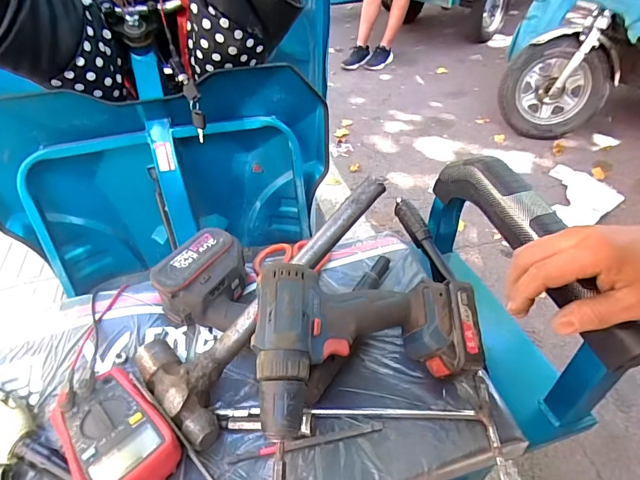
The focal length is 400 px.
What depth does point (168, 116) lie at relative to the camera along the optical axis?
82.5 centimetres

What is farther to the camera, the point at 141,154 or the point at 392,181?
the point at 392,181

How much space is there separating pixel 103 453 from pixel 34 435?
95 millimetres

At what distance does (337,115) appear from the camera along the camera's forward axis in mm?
2357

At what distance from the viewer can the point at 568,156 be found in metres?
1.913

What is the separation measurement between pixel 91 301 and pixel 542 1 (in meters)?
2.297

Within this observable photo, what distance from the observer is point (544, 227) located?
413 mm

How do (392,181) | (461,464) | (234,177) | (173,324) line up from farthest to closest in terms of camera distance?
(392,181) > (234,177) > (173,324) > (461,464)

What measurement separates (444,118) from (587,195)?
91.5cm

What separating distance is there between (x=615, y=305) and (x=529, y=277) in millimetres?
62

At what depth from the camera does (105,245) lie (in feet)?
3.344

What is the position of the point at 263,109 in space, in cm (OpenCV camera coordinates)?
(-12.8, -29.8, 90.3)

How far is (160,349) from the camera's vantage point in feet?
1.389

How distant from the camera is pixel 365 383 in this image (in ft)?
1.375

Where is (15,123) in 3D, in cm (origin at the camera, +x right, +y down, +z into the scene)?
(-58.3, -22.3, 75.7)

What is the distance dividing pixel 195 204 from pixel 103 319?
0.602 meters

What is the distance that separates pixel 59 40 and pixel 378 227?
1.179m

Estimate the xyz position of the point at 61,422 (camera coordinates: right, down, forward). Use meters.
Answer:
(-0.242, 0.171, 0.371)

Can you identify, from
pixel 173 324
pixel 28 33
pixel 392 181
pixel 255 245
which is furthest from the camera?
pixel 392 181

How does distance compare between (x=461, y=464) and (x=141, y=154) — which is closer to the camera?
(x=461, y=464)

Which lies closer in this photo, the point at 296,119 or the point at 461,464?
the point at 461,464

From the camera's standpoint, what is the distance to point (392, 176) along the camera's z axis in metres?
1.873

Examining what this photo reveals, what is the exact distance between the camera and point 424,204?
1.701 m
